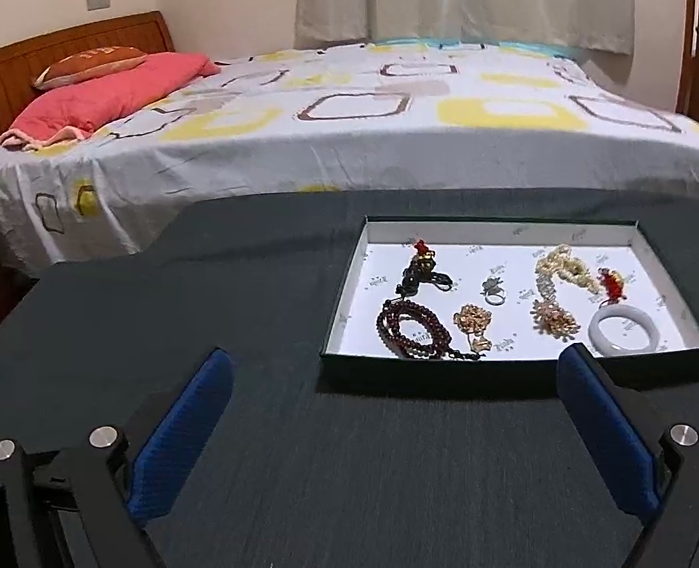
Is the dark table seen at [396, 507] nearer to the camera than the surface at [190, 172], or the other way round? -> The dark table seen at [396, 507]
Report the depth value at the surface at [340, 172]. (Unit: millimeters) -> 634 mm
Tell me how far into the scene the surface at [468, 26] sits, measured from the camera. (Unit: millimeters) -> 1550 mm
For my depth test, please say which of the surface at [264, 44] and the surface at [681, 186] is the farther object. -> The surface at [264, 44]
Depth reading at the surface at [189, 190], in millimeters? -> 697 mm
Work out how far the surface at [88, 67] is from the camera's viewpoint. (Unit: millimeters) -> 1032 mm
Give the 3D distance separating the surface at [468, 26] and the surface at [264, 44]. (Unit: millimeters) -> 1025 mm
